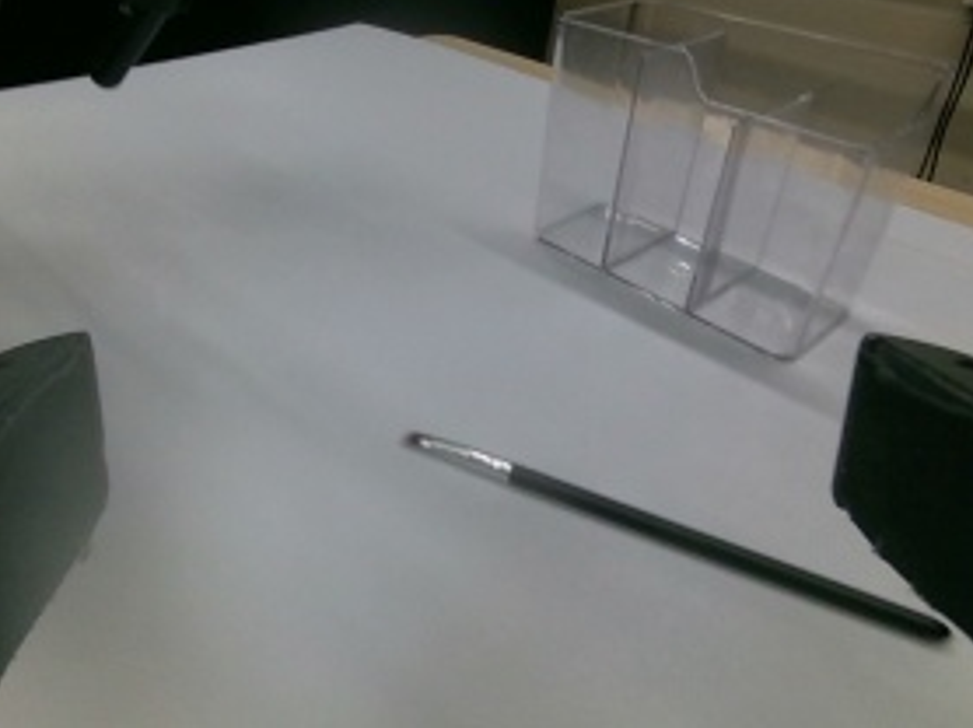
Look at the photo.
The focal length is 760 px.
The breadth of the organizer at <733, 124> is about 0.130 m.
